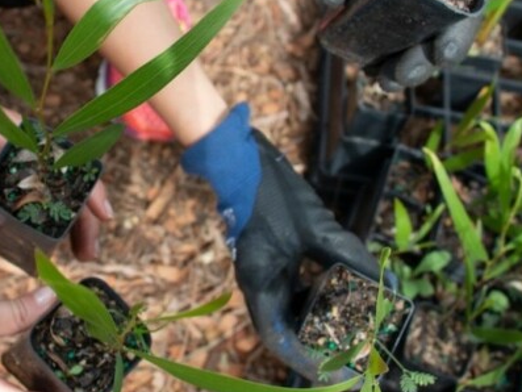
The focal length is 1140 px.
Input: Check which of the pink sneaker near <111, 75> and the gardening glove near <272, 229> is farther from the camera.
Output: Probably the pink sneaker.
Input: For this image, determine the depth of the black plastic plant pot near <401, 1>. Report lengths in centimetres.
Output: It's about 71.2 centimetres away.
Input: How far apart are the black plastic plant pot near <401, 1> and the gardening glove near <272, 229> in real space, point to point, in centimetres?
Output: Roughly 18.2 centimetres.
